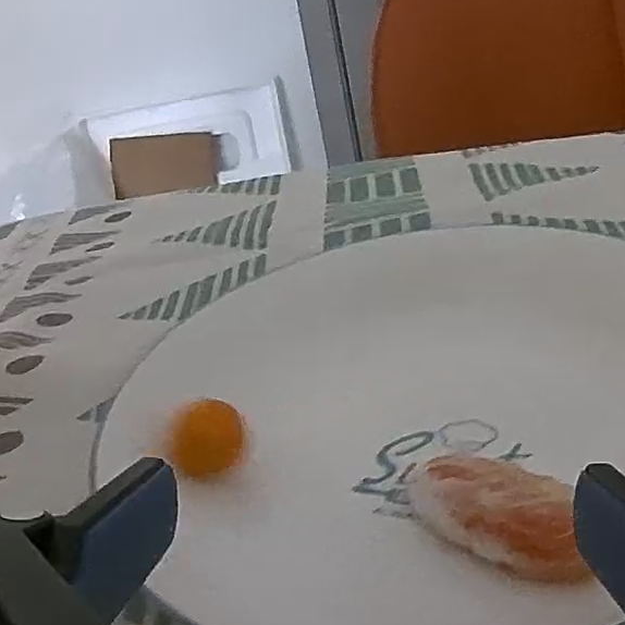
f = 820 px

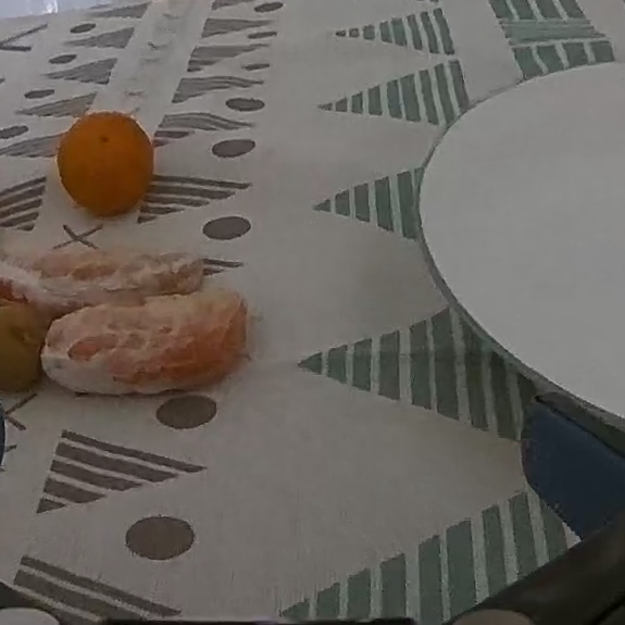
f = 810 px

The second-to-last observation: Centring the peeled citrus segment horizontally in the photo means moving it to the left.
